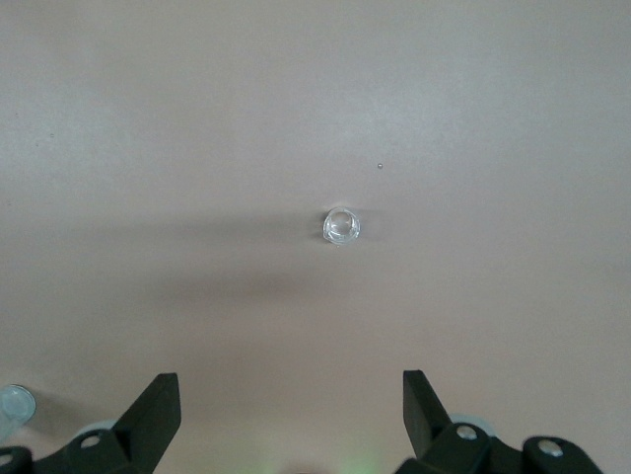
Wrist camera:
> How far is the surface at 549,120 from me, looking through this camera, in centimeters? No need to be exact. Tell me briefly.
The camera sees the surface at 549,120 at a depth of 56 centimeters.
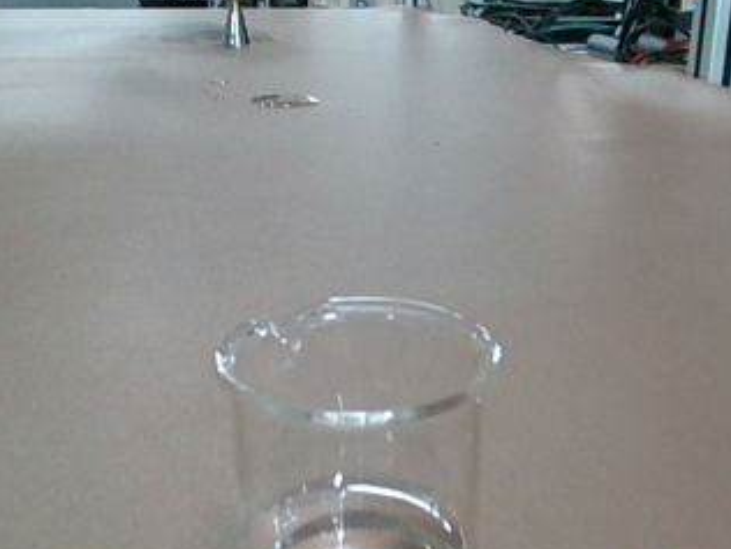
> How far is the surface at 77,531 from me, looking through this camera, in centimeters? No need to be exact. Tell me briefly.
The camera sees the surface at 77,531 at a depth of 21 centimeters.
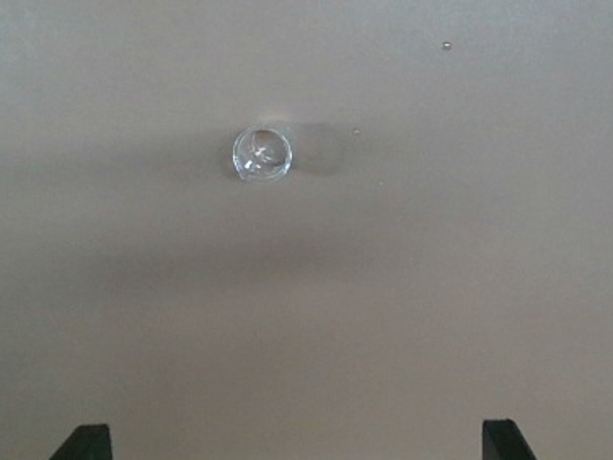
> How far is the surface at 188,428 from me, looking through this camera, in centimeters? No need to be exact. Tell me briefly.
The camera sees the surface at 188,428 at a depth of 69 centimeters.
